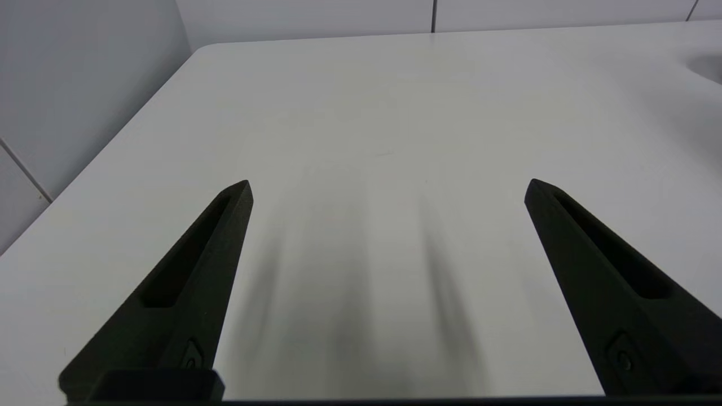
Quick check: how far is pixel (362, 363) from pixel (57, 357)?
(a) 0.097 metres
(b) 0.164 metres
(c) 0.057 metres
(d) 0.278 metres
b
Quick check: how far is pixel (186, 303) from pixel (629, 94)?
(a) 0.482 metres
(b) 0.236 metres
a
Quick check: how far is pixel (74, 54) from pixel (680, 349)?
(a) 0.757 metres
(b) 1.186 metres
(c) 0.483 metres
c
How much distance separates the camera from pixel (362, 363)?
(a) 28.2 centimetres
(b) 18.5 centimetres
b
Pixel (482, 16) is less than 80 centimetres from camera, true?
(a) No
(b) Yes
b
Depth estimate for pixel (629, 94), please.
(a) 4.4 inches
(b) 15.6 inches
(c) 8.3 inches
b
